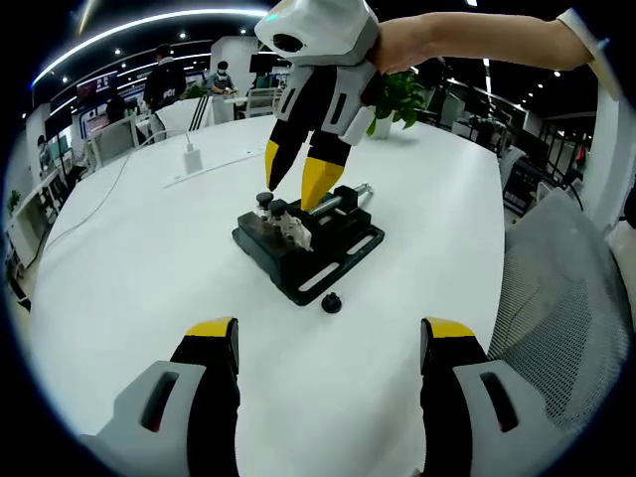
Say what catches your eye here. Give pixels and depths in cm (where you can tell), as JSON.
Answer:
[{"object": "vise", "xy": [303, 238], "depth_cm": 19.9}, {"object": "grey mesh chair", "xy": [565, 297]}]

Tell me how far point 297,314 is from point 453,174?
603mm

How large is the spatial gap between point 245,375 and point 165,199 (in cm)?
35.1

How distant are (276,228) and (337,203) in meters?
0.094

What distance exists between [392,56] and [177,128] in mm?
1096

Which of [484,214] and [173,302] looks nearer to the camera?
[173,302]

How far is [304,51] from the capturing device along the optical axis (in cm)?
11.4

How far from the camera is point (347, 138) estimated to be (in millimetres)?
142

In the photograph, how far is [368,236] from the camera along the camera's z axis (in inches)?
10.87

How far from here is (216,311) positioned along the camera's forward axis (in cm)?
17.0

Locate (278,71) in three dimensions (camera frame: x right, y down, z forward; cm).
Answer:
(-124.0, -420.3, 422.4)

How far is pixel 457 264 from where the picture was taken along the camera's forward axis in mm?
244

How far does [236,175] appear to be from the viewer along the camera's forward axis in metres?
0.396

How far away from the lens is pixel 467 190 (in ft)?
1.505

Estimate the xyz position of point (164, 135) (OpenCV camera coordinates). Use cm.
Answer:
(-78.2, -46.5, 71.4)

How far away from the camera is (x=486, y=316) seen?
0.588ft

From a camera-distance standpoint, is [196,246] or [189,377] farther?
[196,246]

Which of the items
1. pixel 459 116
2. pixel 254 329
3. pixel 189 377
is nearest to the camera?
pixel 189 377
